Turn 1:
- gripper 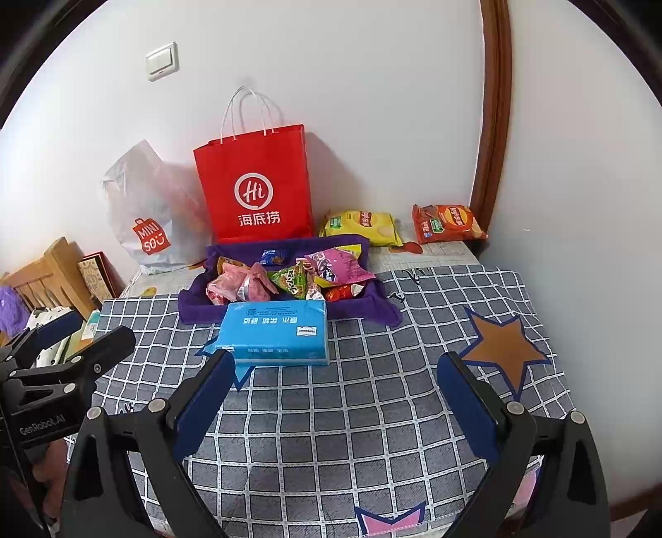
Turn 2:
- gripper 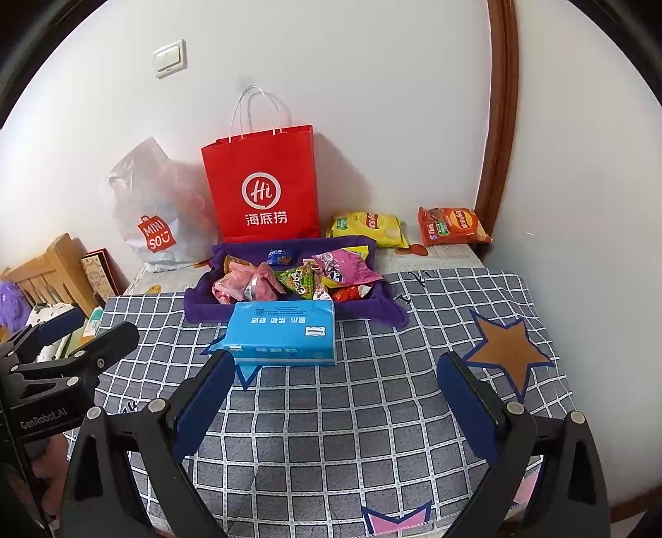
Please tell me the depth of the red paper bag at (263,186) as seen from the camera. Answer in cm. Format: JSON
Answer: {"estimate_cm": 48.3}
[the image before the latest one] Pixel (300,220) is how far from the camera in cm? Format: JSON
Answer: {"estimate_cm": 53.3}
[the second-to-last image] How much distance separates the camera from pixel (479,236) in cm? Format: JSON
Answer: {"estimate_cm": 59.0}
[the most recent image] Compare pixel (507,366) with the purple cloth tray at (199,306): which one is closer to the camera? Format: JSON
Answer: {"estimate": "pixel (507,366)"}
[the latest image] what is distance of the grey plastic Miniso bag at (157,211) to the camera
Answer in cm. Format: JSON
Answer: {"estimate_cm": 43.6}
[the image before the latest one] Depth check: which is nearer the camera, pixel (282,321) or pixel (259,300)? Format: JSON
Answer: {"estimate": "pixel (282,321)"}
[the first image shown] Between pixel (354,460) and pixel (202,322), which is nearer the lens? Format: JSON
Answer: {"estimate": "pixel (354,460)"}
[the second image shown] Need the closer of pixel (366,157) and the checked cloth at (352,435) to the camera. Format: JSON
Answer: {"estimate": "checked cloth at (352,435)"}
